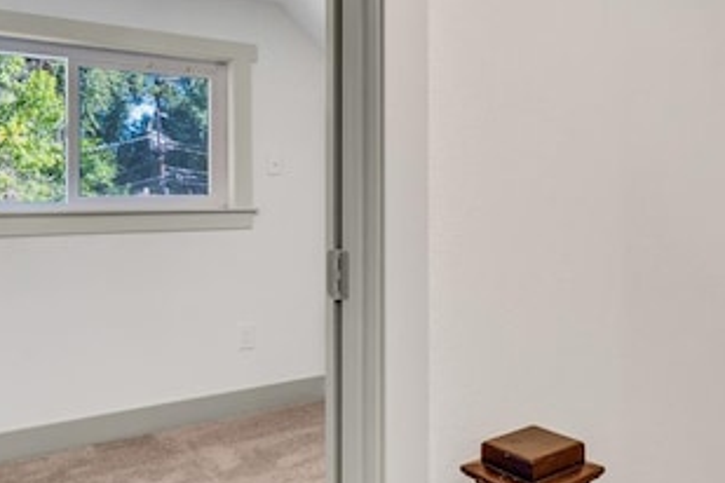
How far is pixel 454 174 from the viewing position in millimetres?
1275

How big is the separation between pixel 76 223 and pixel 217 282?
0.74 m

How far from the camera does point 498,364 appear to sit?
136cm

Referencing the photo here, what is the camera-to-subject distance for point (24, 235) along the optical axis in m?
3.58

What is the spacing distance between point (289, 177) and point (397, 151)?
3087 millimetres

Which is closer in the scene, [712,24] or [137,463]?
[712,24]

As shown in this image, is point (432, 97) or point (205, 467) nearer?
point (432, 97)

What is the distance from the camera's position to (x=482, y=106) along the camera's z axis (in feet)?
4.29

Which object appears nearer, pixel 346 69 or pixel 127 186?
pixel 346 69

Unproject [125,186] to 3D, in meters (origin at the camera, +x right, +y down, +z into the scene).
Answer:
(-1.16, -0.28, 3.91)

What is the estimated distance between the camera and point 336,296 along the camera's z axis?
127 centimetres

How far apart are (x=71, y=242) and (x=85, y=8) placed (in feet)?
3.61

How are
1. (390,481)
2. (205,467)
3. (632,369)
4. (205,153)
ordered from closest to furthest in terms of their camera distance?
1. (390,481)
2. (632,369)
3. (205,467)
4. (205,153)

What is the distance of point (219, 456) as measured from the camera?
11.6 ft

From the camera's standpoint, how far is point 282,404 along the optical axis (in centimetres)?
426

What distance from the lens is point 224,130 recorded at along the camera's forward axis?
4083 mm

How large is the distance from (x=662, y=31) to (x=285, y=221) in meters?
2.87

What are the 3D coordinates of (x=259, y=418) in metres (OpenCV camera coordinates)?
(-0.52, 0.95, 4.07)

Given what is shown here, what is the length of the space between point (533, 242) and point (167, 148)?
297cm

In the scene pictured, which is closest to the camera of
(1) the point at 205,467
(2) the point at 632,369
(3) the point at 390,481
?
(3) the point at 390,481

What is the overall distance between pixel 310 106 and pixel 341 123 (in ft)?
9.98

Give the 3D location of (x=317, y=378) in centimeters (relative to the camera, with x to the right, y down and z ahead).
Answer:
(-23, 79, 433)

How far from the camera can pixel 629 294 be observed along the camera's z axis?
1.58 metres
